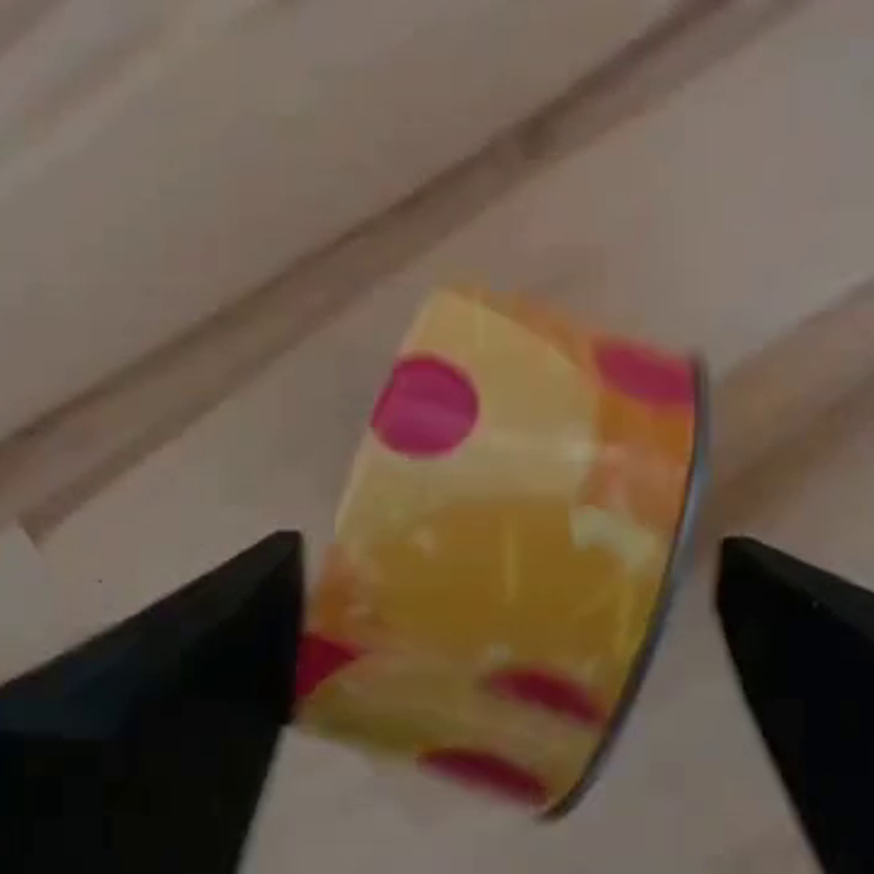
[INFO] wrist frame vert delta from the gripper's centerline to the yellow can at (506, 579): Up 15 millimeters
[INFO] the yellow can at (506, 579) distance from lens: 80 millimeters
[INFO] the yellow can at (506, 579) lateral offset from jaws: Left 5 millimeters
